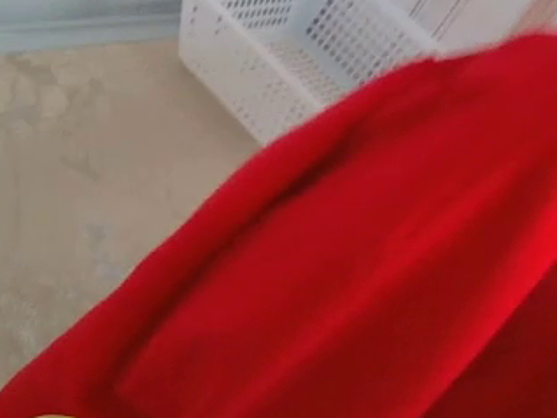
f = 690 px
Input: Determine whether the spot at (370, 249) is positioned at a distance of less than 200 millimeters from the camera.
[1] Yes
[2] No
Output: [1] Yes
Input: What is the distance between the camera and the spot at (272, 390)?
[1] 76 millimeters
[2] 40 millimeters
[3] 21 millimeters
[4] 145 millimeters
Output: [4] 145 millimeters
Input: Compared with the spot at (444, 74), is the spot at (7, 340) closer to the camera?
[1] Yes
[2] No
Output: [2] No
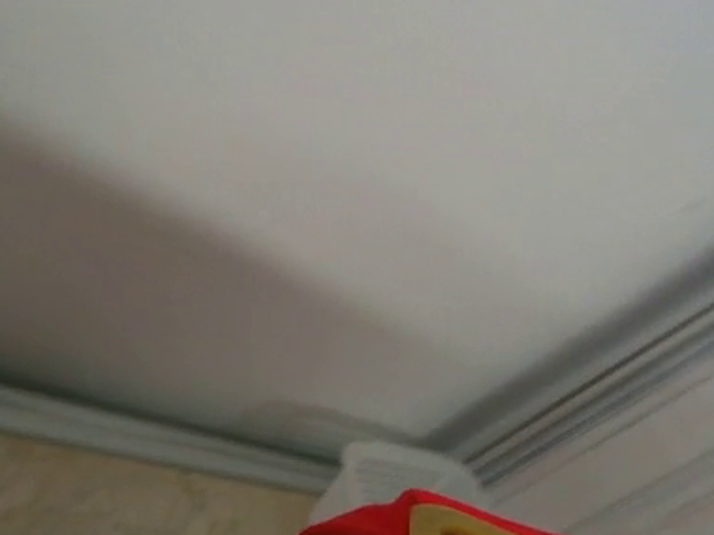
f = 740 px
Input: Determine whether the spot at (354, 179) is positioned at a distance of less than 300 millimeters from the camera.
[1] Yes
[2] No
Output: [2] No
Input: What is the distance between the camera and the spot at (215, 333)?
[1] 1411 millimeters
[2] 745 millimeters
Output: [2] 745 millimeters
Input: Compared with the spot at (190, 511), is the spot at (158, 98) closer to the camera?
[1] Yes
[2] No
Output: [1] Yes
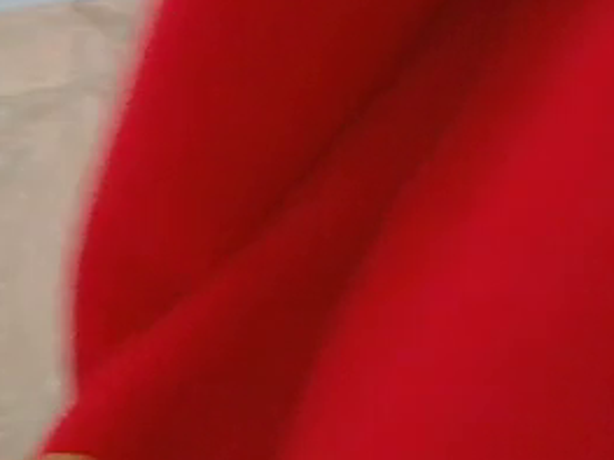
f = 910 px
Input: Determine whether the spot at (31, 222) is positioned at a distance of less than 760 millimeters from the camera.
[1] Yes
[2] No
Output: [1] Yes
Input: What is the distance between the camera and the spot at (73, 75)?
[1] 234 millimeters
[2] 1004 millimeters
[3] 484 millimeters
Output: [3] 484 millimeters
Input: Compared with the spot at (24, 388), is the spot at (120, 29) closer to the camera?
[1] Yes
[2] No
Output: [2] No
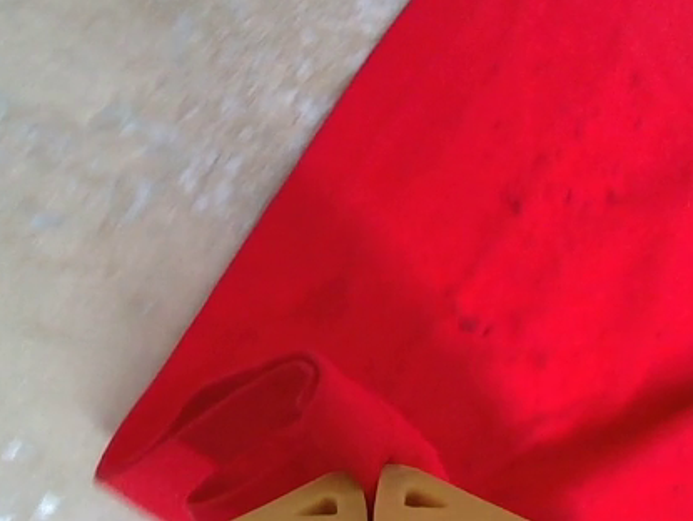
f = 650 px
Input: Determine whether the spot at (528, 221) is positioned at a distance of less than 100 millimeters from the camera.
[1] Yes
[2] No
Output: [2] No
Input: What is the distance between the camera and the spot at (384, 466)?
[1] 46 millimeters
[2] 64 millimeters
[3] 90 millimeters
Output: [3] 90 millimeters
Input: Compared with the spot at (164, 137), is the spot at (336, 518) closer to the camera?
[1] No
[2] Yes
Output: [2] Yes
